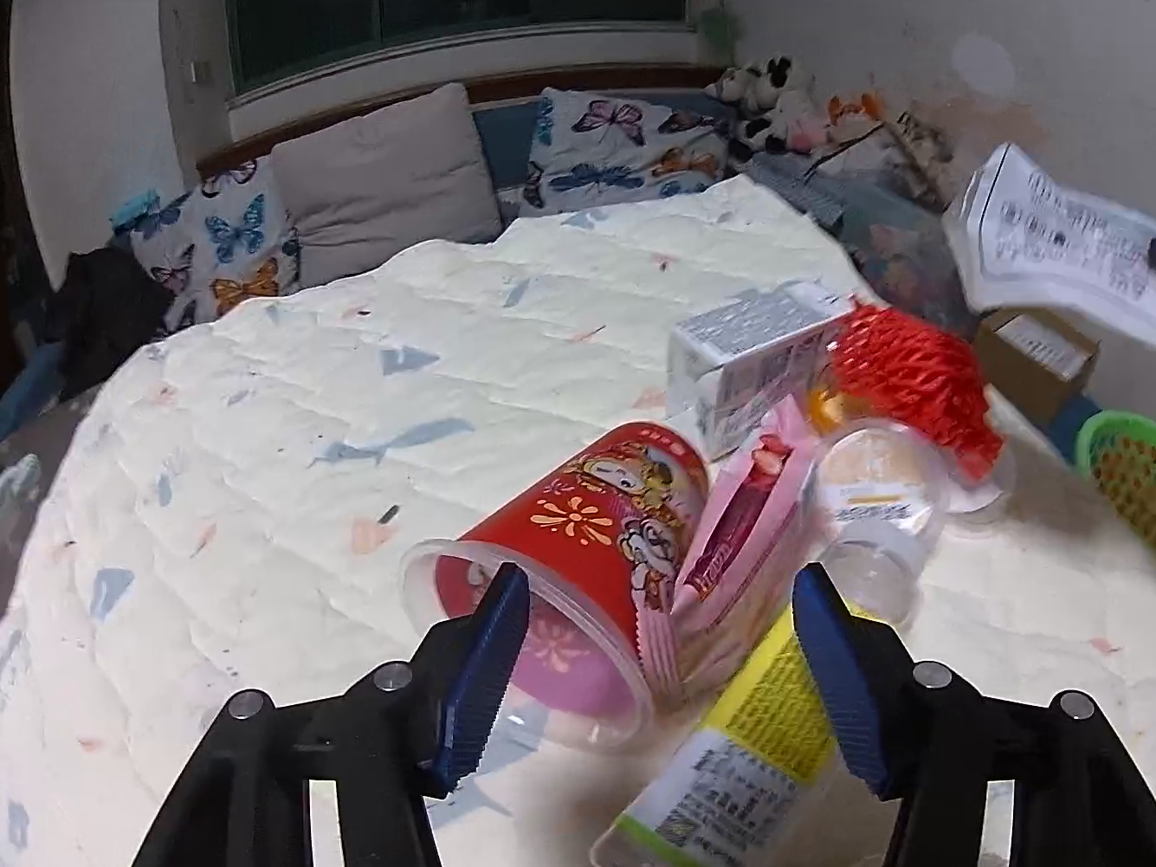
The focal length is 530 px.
### narrower than 3 cm, the white carton?
no

### Check which of the quilted bed cover and the small sealed cup at pixel [876, 482] is farther from the camera.
the quilted bed cover

### Okay, the red paper cup at pixel [599, 543] versus the white carton: which one's closer to the camera?
the red paper cup

### the depth at the yellow label? Round it.
13 cm

